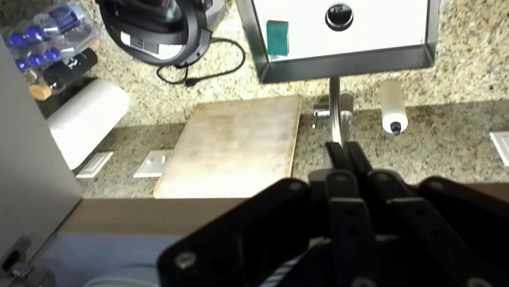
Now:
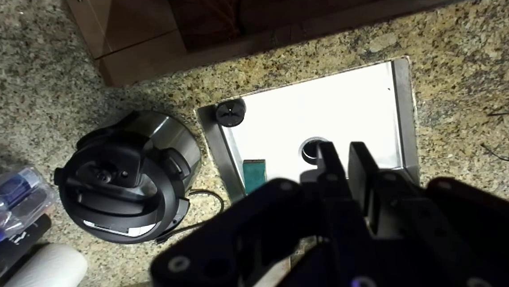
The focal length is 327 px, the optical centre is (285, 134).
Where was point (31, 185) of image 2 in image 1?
[78, 17]
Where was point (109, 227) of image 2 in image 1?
[142, 44]
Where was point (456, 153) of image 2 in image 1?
[478, 22]
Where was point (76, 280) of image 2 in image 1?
[121, 114]
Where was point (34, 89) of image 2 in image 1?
out of view
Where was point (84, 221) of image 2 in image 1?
[121, 34]
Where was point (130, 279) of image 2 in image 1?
[165, 119]
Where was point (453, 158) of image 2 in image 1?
[474, 27]
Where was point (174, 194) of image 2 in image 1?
[197, 24]
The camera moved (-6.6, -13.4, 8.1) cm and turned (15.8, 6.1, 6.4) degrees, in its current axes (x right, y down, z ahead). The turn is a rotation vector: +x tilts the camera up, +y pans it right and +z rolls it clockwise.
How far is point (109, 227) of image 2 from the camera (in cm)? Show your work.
In image 1: (142, 44)
Lens distortion: small
Corrected for the turn = (142, 44) rotated by (-15.8, -6.1, -6.4) degrees = (99, 153)
Parallax in y = 153 - 227 = -74 px
Pixels from centre = 153 - 134 = 19 px
Depth = (focal length * move down - pixels from centre * move ahead) / parallax = (327 * (-13.4) - 19 * 8.1) / (-74) = (-4381.8 - 153.9) / (-74) = -4535.7 / (-74) = 61.3 cm
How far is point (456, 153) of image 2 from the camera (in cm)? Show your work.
In image 1: (478, 22)
Lens distortion: small
Corrected for the turn = (478, 22) rotated by (-15.8, -6.1, -6.4) degrees = (417, 103)
Parallax in y = 103 - 153 = -50 px
Pixels from centre = 103 - 134 = -31 px
Depth = (focal length * move down - pixels from centre * move ahead) / parallax = (327 * (-13.4) - (-31) * 8.1) / (-50) = (-4381.8 - (-251.1)) / (-50) = -4130.7 / (-50) = 82.6 cm
